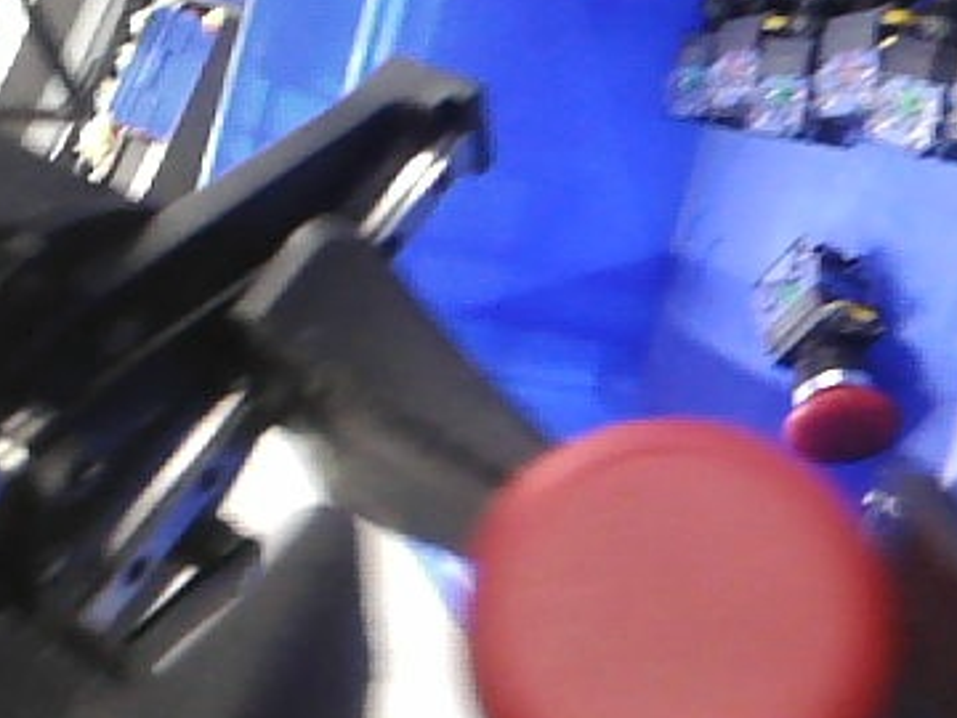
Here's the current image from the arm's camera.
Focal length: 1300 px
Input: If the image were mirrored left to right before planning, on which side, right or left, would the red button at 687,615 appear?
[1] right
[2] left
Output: 2
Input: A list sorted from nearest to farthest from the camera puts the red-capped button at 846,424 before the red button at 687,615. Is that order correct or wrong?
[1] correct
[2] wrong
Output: 2
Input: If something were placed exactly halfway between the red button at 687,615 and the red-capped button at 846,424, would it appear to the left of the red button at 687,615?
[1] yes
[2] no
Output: 2
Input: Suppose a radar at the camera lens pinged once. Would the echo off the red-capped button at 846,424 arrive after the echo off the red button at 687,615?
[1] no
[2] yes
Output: 2
